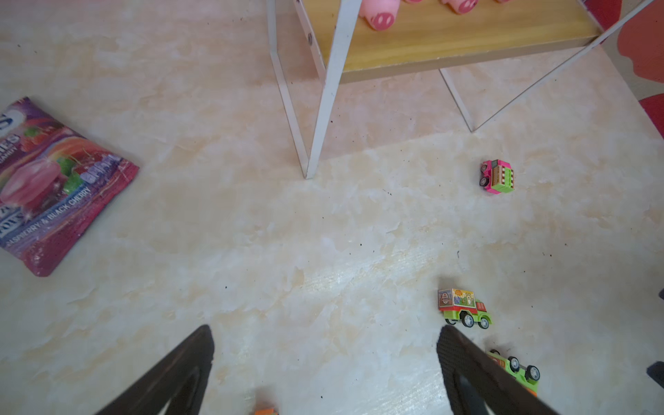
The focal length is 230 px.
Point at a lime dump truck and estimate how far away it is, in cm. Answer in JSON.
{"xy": [457, 304], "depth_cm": 26.4}
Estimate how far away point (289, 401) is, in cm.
23.6
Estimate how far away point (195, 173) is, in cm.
29.0
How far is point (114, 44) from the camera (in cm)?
32.5
